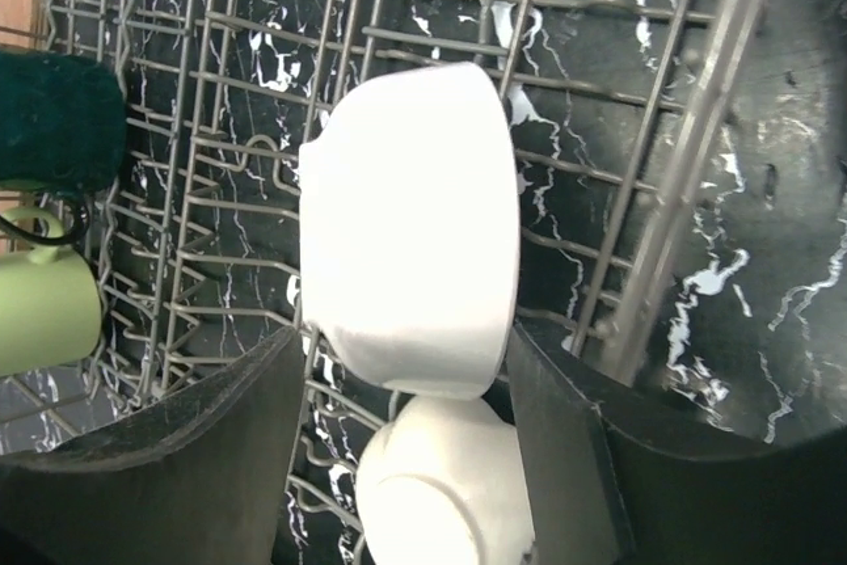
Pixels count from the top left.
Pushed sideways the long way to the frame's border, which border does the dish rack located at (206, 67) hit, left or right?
Right.
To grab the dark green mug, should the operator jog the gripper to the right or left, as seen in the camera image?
Left.
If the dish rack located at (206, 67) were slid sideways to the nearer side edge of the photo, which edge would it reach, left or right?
Left.
